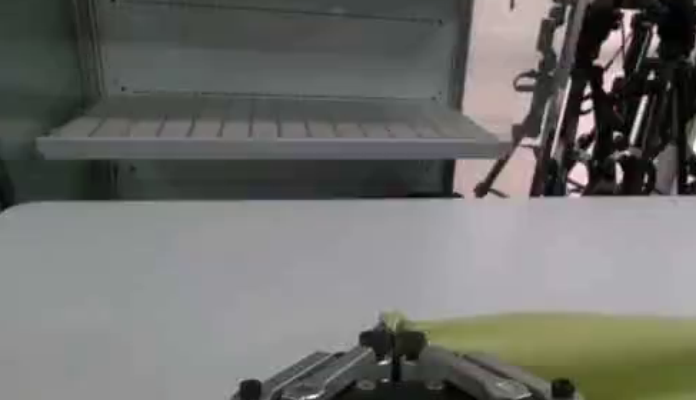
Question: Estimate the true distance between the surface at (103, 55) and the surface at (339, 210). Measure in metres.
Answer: ~0.924 m.

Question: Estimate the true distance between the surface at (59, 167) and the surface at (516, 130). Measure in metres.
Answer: ~1.133 m.

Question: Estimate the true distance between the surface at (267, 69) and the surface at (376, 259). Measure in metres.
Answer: ~0.920 m.

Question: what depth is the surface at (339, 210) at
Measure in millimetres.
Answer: ~474 mm.

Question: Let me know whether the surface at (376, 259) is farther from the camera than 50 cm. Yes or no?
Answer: No.

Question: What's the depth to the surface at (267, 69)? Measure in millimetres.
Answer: ~1200 mm.

